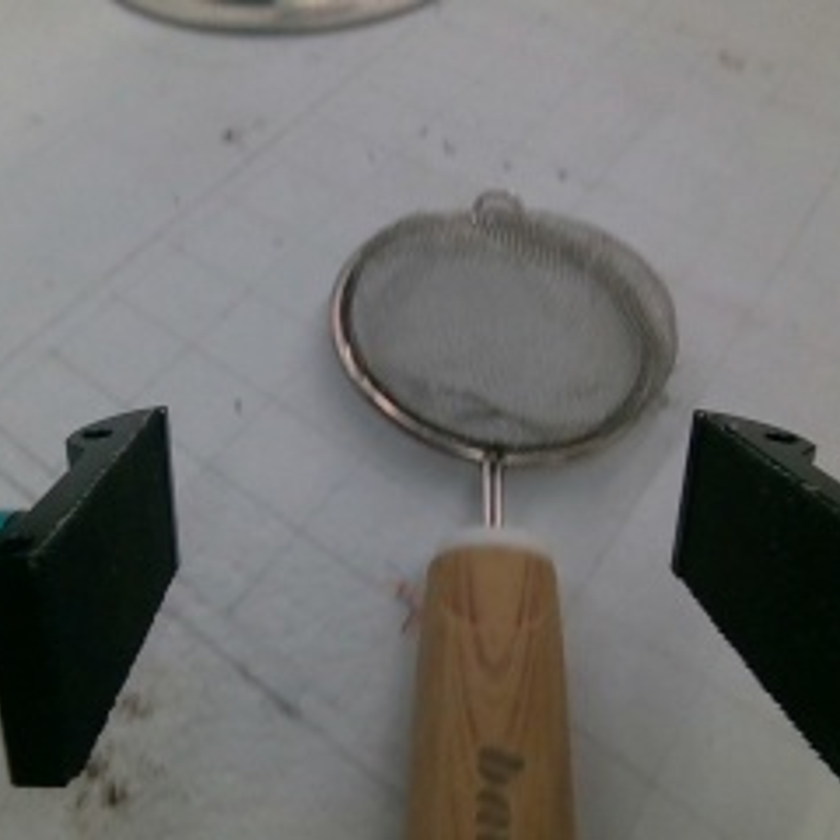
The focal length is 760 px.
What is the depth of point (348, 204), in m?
0.19
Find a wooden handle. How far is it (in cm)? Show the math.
Position in the image: (491, 768)
Edge pixels: (418, 691), (565, 691)
Apparent size = 565 - 418 = 147 px
Physical size ≈ 2.2 cm
Distance from the camera = focal length × physical size / apparent size = 760 × 2.2 / 147 = 11.4 cm
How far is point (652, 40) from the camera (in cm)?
22.5
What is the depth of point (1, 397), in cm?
16.1
